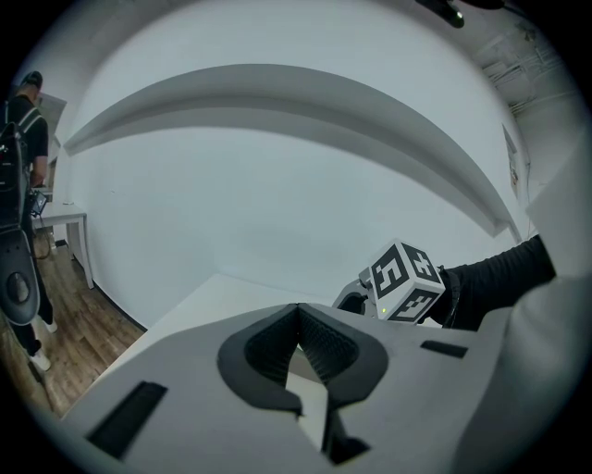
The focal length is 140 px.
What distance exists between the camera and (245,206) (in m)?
0.46

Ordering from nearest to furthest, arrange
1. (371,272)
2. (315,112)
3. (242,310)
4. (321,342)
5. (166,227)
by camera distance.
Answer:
(321,342) → (371,272) → (242,310) → (315,112) → (166,227)

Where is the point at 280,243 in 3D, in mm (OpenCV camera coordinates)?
(-55, 26, 486)

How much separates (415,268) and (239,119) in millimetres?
642

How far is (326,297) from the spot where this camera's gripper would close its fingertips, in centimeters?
47.4

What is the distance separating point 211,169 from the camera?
43.7 cm

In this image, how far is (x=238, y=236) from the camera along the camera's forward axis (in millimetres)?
483

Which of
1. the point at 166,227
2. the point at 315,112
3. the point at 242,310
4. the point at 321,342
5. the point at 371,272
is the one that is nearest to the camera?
the point at 321,342

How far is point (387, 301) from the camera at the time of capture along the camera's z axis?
13.2cm

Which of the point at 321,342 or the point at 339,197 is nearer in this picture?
the point at 321,342

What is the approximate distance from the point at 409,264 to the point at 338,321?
0.364 feet

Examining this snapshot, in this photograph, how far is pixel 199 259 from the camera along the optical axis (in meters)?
0.50

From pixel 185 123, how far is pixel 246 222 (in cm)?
52.3

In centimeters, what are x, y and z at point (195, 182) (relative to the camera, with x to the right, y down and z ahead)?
(-38.2, -20.1, 44.5)

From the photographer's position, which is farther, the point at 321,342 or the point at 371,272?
the point at 371,272

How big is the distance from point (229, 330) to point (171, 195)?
2.159 feet

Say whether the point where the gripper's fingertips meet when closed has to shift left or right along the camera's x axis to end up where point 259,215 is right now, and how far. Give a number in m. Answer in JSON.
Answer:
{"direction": "left", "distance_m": 0.135}

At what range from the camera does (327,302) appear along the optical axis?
499 mm

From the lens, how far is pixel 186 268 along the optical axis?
50.9cm

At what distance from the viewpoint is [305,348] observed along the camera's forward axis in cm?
9.1

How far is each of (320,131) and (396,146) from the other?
31.6 cm

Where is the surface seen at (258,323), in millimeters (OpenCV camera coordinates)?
(-23, 52, 74)

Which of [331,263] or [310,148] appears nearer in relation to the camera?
[310,148]

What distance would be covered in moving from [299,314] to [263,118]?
23.22 inches

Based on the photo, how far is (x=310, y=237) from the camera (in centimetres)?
48.3

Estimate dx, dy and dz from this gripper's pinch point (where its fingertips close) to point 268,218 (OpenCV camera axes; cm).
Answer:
(-10.3, -11.1, 36.1)

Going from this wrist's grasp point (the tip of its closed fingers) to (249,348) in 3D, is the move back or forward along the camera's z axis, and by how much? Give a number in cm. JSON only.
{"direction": "back", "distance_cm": 5.6}
